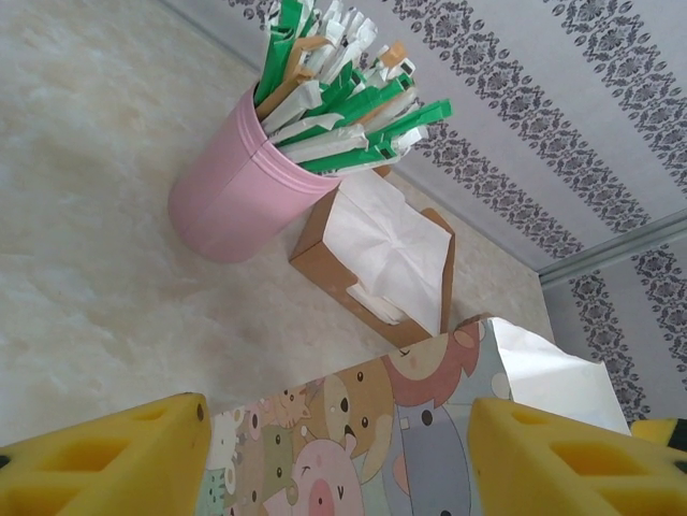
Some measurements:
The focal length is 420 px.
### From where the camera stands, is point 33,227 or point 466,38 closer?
Point 33,227

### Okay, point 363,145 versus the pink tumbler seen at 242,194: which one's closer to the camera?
Point 363,145

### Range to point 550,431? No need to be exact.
Roughly 3in

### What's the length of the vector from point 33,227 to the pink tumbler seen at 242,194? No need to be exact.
Roughly 6in

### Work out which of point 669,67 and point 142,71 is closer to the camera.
Point 142,71

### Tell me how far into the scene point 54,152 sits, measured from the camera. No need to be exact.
Roughly 14in

